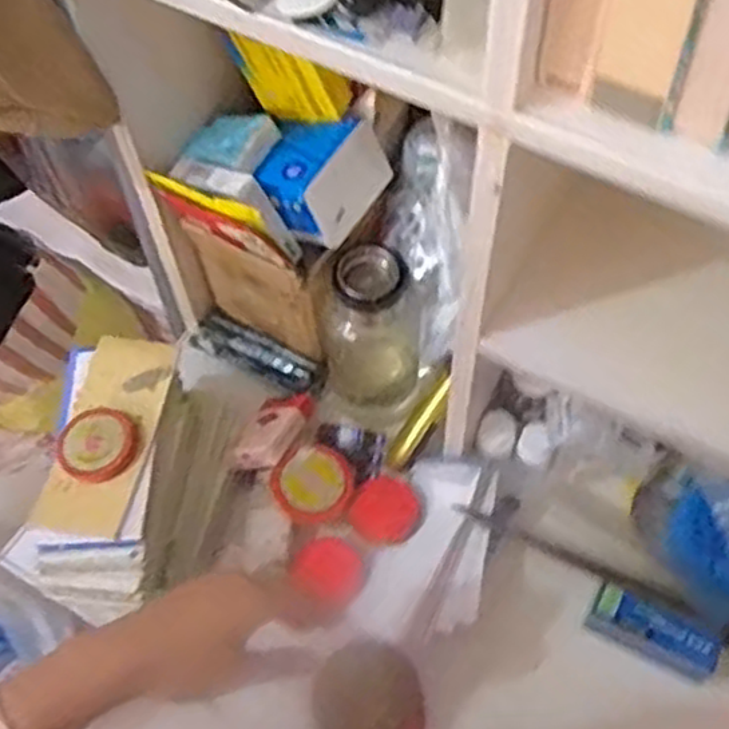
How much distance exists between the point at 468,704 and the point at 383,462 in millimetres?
222

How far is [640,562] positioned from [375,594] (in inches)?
9.26

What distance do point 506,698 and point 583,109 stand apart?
1.703 feet

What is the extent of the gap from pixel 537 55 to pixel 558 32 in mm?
17

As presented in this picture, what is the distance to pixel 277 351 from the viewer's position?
876 millimetres

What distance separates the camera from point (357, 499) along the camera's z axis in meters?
0.811

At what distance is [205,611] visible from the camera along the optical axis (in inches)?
19.91

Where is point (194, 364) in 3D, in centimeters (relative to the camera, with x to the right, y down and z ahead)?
(-17.0, 0.0, 90.6)

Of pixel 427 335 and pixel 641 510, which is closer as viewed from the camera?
pixel 427 335

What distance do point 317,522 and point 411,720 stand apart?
0.609 feet

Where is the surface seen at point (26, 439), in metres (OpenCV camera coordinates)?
(-0.342, 0.076, 0.926)

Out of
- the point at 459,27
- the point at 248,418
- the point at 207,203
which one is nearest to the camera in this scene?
the point at 459,27

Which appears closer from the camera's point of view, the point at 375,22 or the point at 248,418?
the point at 375,22

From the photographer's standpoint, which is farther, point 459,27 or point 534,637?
point 534,637

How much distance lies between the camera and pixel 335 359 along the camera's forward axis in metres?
0.806

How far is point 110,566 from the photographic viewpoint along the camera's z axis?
0.700m

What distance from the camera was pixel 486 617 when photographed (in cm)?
79.1

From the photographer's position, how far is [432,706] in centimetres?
75.8

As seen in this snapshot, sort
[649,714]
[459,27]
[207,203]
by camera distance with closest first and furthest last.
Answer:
[459,27] < [207,203] < [649,714]

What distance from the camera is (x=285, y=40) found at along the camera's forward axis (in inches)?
19.86

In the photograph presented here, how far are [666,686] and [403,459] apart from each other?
0.298 m

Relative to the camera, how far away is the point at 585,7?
41.9cm

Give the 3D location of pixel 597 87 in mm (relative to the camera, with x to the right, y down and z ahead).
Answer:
(120, -143, 448)
